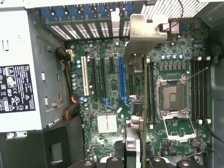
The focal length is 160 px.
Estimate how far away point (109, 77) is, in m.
0.36
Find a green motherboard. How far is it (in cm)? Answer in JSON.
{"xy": [111, 85], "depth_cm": 36.5}
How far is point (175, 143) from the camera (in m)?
0.38
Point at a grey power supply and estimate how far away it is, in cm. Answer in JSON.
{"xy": [18, 89], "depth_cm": 21.9}
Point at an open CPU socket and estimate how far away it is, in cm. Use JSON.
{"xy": [174, 95], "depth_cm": 37.1}
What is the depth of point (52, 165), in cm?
23.8
